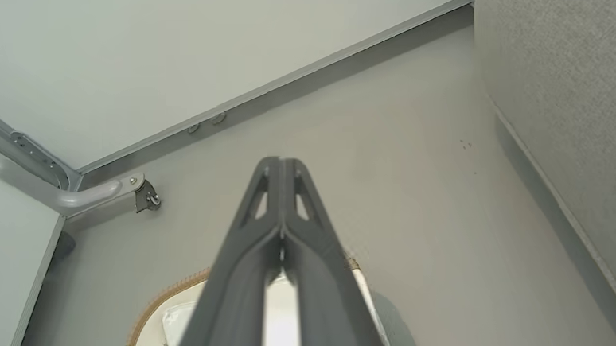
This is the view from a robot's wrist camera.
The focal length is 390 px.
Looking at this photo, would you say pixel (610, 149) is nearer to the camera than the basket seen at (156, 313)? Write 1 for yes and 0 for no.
1
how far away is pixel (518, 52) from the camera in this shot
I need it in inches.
It's 13.6 inches away.
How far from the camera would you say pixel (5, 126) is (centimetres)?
Around 76.2 centimetres.
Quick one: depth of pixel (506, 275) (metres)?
I'd say 0.487 metres.
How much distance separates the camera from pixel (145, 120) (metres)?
Depth: 0.804 metres.
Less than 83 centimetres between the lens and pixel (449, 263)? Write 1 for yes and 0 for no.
1
